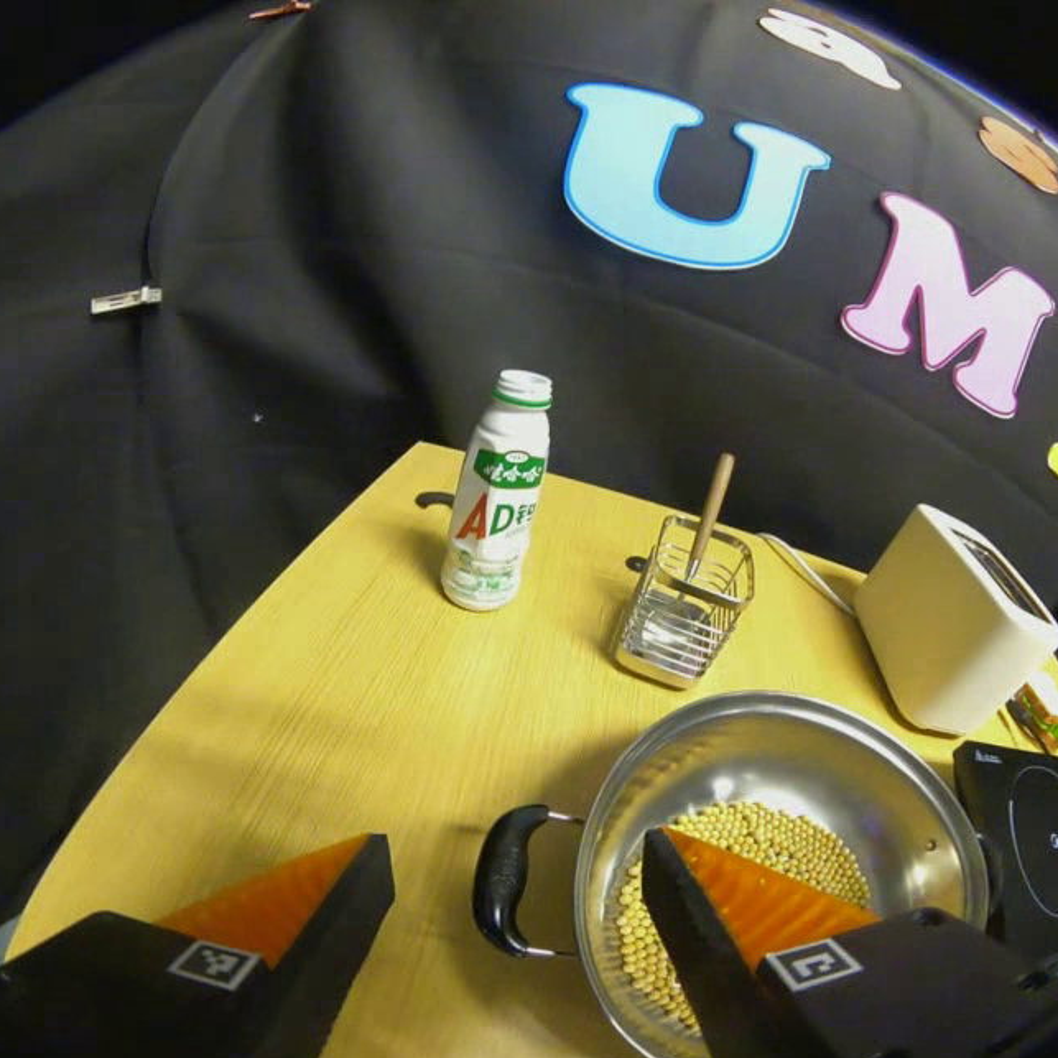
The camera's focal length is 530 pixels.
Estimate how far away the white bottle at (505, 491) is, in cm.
37.1
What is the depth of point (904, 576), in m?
0.475
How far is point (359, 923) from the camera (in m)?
0.106
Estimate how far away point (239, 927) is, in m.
0.080
